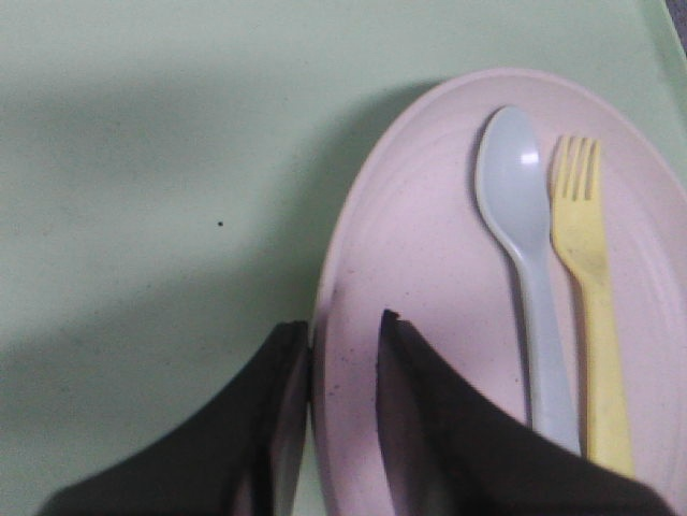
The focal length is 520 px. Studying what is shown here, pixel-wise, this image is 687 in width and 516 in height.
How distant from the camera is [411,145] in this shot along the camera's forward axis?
183 mm

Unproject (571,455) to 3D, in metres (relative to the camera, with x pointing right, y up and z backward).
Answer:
(0.029, -0.028, -0.068)

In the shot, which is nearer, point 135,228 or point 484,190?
point 135,228

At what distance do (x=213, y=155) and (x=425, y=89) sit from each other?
91 millimetres

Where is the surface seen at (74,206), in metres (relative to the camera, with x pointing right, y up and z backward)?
(-0.079, 0.008, -0.155)

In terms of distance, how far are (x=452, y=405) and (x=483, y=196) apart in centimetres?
12.6

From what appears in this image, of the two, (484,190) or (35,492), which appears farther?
(484,190)

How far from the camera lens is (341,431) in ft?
0.50

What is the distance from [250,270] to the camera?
0.562 feet

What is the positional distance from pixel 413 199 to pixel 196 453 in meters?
0.13

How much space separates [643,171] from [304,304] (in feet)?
0.50

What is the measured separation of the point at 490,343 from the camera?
190mm

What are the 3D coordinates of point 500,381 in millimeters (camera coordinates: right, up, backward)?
(56, -52, -188)

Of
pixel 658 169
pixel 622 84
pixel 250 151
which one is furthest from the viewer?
pixel 622 84

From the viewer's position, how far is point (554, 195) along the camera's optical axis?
0.21m

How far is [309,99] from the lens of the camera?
0.19 meters

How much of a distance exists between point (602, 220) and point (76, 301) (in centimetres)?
19.5

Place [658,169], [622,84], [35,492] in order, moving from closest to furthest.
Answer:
[35,492]
[658,169]
[622,84]

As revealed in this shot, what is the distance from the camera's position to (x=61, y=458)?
142 millimetres

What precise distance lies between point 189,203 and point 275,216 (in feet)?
0.09

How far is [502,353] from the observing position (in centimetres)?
19.1

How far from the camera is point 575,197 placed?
0.21 m

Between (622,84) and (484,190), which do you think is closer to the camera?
(484,190)
